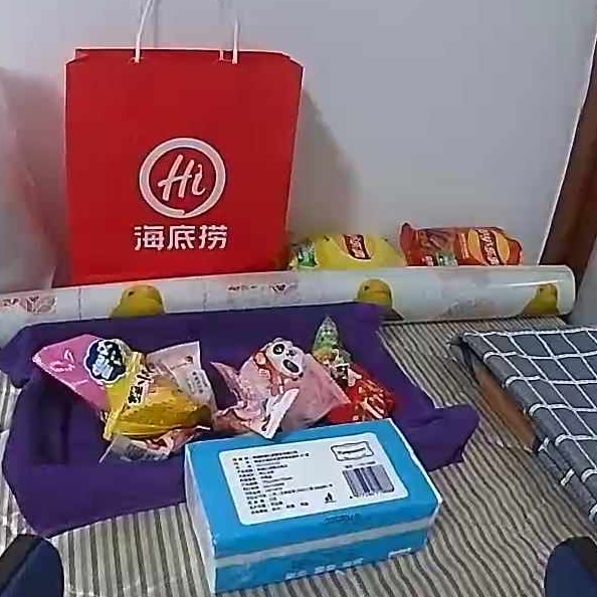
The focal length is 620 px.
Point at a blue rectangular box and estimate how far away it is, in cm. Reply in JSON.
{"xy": [301, 504], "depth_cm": 38.1}
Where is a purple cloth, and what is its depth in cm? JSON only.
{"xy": [54, 471], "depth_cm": 39.9}
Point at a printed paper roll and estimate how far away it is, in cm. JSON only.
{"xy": [412, 290], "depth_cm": 68.0}
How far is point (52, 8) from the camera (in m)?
0.528
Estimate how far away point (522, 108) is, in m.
0.761
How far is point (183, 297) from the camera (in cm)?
59.6
